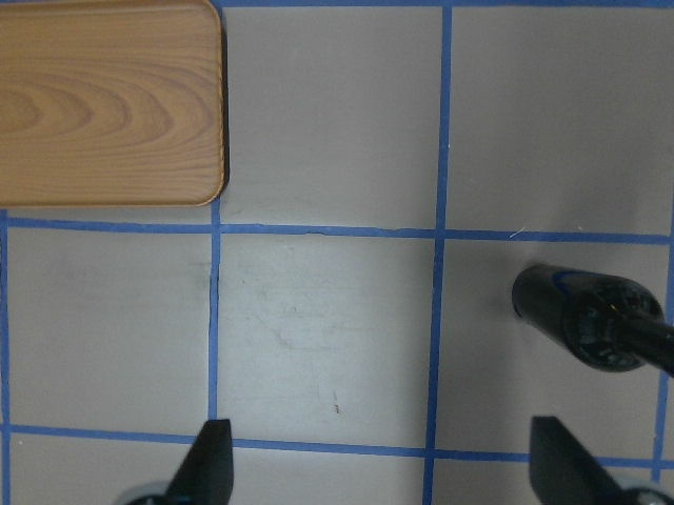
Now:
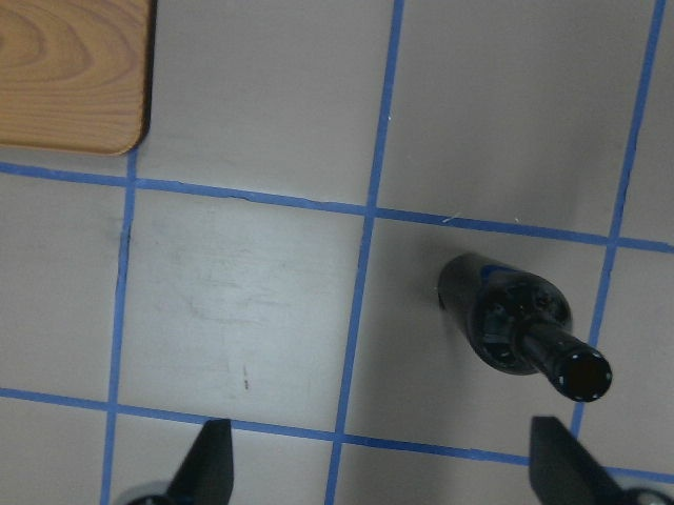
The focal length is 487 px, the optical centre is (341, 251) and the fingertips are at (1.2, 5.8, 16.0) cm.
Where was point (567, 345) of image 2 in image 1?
out of view
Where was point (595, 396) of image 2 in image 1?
out of view
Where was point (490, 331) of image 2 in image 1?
[586, 333]
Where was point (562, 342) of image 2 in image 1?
[670, 334]
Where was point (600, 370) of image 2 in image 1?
out of view
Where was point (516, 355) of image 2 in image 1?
[618, 352]
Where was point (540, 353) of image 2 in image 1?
[649, 347]
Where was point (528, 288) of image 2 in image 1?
[616, 289]
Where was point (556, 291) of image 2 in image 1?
[642, 289]
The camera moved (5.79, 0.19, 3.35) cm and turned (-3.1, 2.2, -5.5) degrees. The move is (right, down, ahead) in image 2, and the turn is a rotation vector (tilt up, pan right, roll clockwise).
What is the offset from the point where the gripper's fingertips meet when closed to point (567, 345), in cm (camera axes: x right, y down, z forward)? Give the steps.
Match in image 1: out of view, so can't triangulate
Depth: about 25.4 cm
Right of the camera = (x - centre x) * depth / focal length = (567 - 341) * 25.4 / 487 = 11.8 cm
Down from the camera = (y - centre y) * depth / focal length = (345 - 251) * 25.4 / 487 = 4.9 cm
From the fingertips = (right, down, depth) - fingertips = (11.8, 4.9, 25.4) - (1.2, 5.8, 16.0) = (10.6, -0.9, 9.4) cm
Between the fingers? no
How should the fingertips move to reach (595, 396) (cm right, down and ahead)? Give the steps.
Match in image 1: out of view, so can't triangulate
Depth: about 24.2 cm
Right of the camera = (x - centre x) * depth / focal length = (595 - 341) * 24.2 / 487 = 12.6 cm
Down from the camera = (y - centre y) * depth / focal length = (396 - 251) * 24.2 / 487 = 7.2 cm
From the fingertips = (right, down, depth) - fingertips = (12.6, 7.2, 24.2) - (1.2, 5.8, 16.0) = (11.4, 1.4, 8.2) cm
Between the fingers? no
